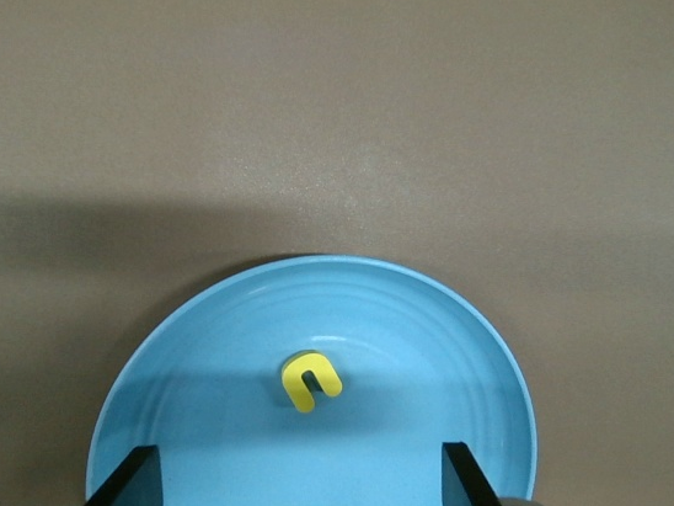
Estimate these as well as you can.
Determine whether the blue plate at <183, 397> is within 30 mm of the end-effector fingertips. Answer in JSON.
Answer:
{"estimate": false}
